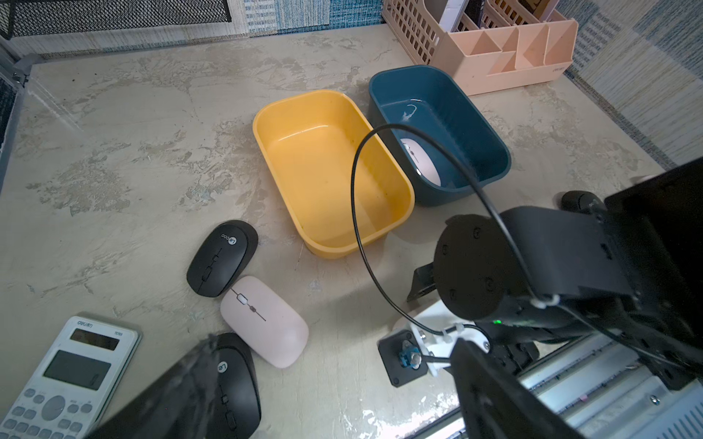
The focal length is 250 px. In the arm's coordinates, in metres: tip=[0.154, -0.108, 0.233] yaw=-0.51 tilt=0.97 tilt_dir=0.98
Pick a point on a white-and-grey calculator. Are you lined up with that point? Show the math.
White-and-grey calculator: pixel (59, 406)
Going straight down, the gripper lands at: (319, 355)
Error right in the picture ~ -0.245 m
Error up in the picture ~ -0.040 m
Picture right, in the arm's axes = (cos(yaw), sin(yaw)) = (cos(-0.51), sin(-0.51)) = (0.873, -0.488)
Picture up, in the arm's axes = (-sin(yaw), cos(yaw)) = (0.488, 0.873)
Move = error right * picture right + error up * picture up = -0.245 * (0.873, -0.488) + (-0.040) * (0.488, 0.873) = (-0.233, 0.085) m
Target = tip + move = (0.154, -0.108) + (-0.233, 0.085) = (-0.079, -0.023) m
Length of the move = sqrt((-0.233)**2 + 0.085**2) = 0.248 m
Lined up (within 0.02 m)? 0.248 >= 0.02, so no
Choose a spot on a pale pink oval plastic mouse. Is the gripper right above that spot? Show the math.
Pale pink oval plastic mouse: pixel (262, 319)
Going straight down, the gripper lands at: (319, 355)
Error right in the picture ~ -0.067 m
Error up in the picture ~ 0.034 m
Picture right, in the arm's axes = (cos(yaw), sin(yaw)) = (cos(-0.51), sin(-0.51)) = (0.873, -0.488)
Picture up, in the arm's axes = (-sin(yaw), cos(yaw)) = (0.488, 0.873)
Move = error right * picture right + error up * picture up = -0.067 * (0.873, -0.488) + 0.034 * (0.488, 0.873) = (-0.042, 0.062) m
Target = tip + move = (0.154, -0.108) + (-0.042, 0.062) = (0.112, -0.046) m
Length of the move = sqrt((-0.042)**2 + 0.062**2) = 0.075 m
Lined up (within 0.02 m)? 0.075 >= 0.02, so no
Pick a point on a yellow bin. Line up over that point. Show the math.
Yellow bin: pixel (311, 128)
Going straight down, the gripper lands at: (319, 355)
Error right in the picture ~ -0.027 m
Error up in the picture ~ 0.326 m
Picture right, in the arm's axes = (cos(yaw), sin(yaw)) = (cos(-0.51), sin(-0.51)) = (0.873, -0.488)
Picture up, in the arm's axes = (-sin(yaw), cos(yaw)) = (0.488, 0.873)
Move = error right * picture right + error up * picture up = -0.027 * (0.873, -0.488) + 0.326 * (0.488, 0.873) = (0.136, 0.298) m
Target = tip + move = (0.154, -0.108) + (0.136, 0.298) = (0.290, 0.190) m
Length of the move = sqrt(0.136**2 + 0.298**2) = 0.328 m
Lined up before the move (within 0.02 m)? 0.328 >= 0.02, so no
